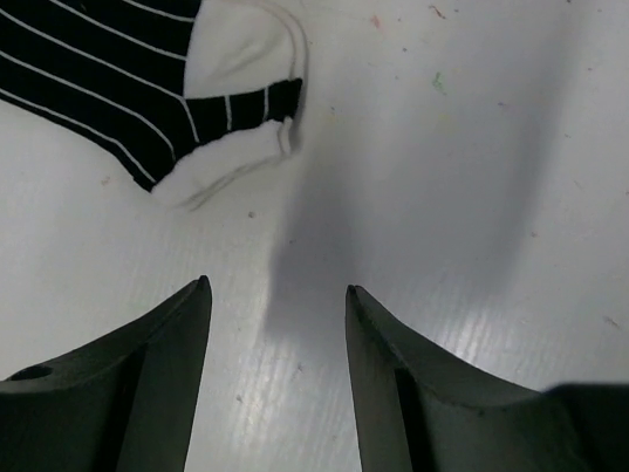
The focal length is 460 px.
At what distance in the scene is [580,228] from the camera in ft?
0.657

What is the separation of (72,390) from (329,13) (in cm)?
19.7

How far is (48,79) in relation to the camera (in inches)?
8.48

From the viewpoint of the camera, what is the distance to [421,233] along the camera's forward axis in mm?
207

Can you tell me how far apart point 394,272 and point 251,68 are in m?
0.112

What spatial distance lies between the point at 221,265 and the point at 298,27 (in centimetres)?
11.5

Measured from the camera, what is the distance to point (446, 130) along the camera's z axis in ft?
0.673

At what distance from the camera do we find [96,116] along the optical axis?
213 millimetres

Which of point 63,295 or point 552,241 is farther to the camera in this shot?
point 63,295

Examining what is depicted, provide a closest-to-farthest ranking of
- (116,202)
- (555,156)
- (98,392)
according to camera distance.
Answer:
(98,392), (555,156), (116,202)

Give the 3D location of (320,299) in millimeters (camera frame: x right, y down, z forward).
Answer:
(3, 29, 212)

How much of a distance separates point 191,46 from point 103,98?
0.049 m

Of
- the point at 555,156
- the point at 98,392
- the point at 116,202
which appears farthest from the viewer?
the point at 116,202

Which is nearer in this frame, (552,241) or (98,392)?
(98,392)

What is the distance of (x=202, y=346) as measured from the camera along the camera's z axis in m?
0.135

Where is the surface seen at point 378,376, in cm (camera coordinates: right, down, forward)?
(1.3, 2.8, 9.2)

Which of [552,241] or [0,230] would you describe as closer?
[552,241]

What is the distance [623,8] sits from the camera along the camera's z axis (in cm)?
19.7

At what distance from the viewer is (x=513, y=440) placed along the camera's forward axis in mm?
43

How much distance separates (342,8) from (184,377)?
175 mm

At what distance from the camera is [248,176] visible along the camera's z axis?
0.703 feet

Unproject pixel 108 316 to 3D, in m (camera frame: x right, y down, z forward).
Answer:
(-0.102, 0.040, 0.222)

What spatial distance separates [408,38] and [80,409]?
0.650 feet
